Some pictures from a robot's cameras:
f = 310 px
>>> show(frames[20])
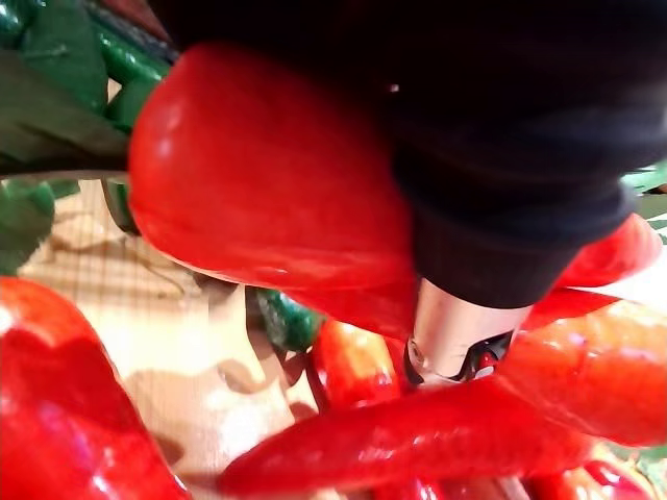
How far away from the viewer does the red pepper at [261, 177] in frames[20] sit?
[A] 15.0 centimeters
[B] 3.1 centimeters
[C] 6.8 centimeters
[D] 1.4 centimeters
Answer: C
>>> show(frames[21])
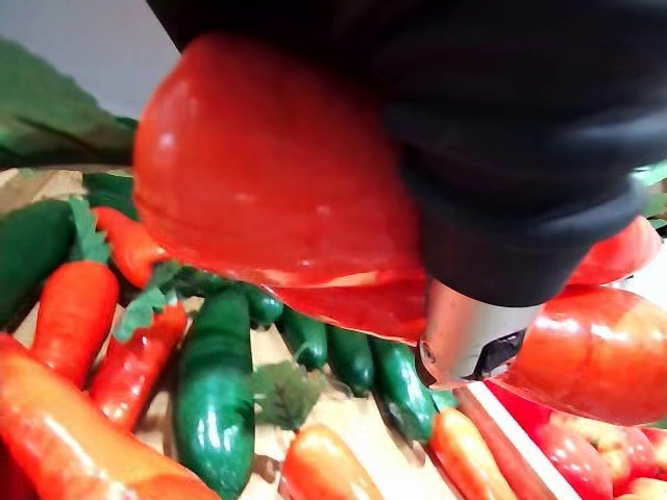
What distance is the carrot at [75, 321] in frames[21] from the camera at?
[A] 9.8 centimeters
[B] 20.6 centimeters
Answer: B
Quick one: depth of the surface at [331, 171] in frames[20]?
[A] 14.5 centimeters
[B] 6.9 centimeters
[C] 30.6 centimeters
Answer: B
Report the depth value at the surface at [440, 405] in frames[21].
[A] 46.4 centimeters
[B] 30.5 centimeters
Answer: B
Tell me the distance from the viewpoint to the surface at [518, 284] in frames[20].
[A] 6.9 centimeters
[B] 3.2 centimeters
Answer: A
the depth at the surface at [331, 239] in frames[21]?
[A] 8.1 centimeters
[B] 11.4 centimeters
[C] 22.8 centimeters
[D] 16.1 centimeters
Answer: A
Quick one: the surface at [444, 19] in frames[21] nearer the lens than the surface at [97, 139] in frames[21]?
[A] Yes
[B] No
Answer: A
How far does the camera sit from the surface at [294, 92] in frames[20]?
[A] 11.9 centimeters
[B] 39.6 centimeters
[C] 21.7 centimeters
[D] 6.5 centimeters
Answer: D
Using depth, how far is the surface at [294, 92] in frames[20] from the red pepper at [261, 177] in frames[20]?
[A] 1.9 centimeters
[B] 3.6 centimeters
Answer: A
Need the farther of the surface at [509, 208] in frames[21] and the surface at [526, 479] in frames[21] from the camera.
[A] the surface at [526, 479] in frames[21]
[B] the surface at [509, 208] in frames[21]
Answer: A
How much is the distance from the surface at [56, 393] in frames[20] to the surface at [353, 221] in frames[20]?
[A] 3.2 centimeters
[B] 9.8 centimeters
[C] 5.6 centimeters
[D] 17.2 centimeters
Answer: B
